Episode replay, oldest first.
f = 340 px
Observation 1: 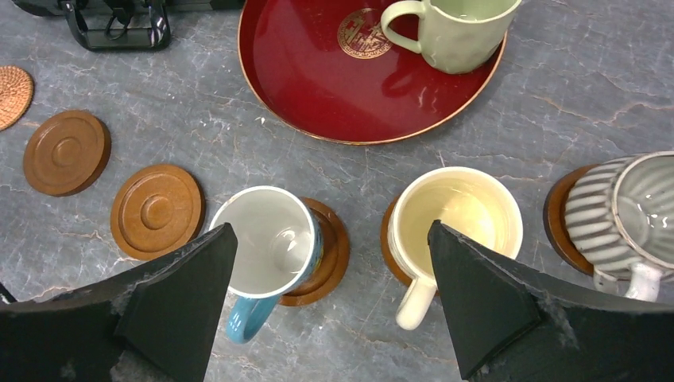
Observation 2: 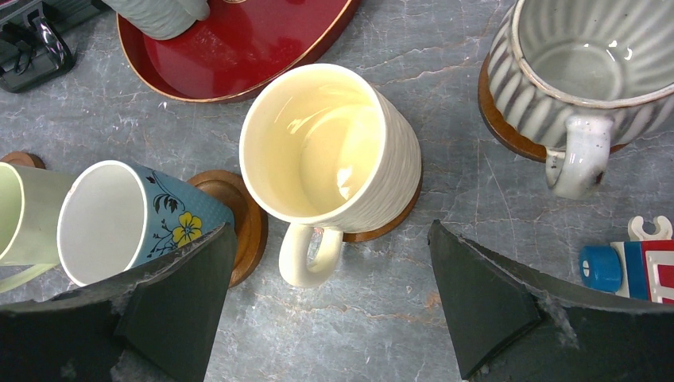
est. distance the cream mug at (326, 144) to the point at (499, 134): 4.9 in
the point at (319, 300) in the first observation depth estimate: 13.1 in
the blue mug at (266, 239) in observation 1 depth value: 12.4 in
